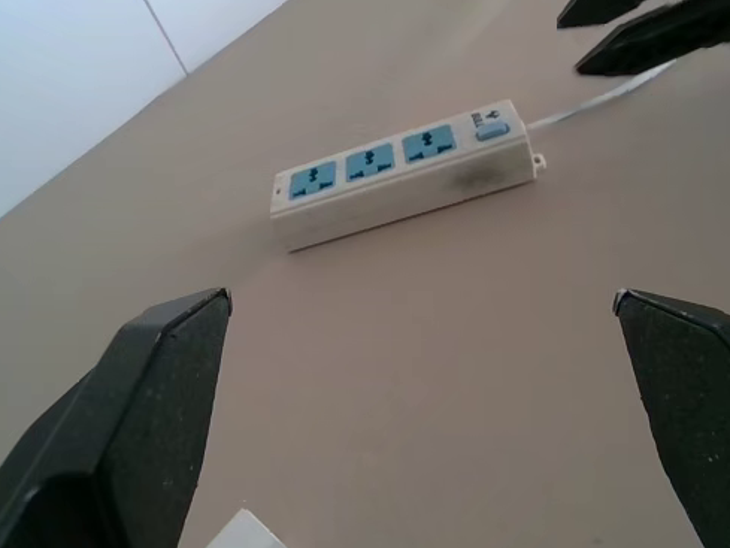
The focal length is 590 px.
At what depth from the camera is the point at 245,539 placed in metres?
0.256

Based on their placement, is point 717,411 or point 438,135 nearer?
point 717,411

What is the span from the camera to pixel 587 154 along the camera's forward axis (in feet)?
1.278

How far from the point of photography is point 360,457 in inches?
11.20

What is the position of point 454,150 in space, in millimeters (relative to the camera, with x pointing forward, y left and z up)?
(380, -58, 80)

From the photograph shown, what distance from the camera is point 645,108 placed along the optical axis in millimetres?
401

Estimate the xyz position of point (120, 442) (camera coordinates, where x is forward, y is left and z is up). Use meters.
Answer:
(0.063, 0.026, -0.018)

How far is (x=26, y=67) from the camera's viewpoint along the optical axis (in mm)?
652

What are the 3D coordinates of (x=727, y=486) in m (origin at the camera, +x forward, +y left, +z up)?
(0.073, -0.045, -0.026)

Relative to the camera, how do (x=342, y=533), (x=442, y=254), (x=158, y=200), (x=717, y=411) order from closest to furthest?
(x=717, y=411) < (x=342, y=533) < (x=442, y=254) < (x=158, y=200)

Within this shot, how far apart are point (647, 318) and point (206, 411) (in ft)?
0.236

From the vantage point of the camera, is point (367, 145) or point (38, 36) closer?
point (367, 145)

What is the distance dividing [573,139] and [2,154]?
604 millimetres

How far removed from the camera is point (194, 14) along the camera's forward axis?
795 millimetres

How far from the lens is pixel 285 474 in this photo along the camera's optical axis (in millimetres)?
291

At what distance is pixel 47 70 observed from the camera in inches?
26.33

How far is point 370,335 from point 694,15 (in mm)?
240

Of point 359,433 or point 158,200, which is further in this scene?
point 158,200

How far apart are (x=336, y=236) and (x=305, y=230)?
0.073ft

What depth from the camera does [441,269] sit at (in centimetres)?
36.1

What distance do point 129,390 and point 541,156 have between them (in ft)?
1.248

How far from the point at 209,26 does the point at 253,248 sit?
511mm

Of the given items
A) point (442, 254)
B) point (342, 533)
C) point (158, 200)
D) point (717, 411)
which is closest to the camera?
point (717, 411)
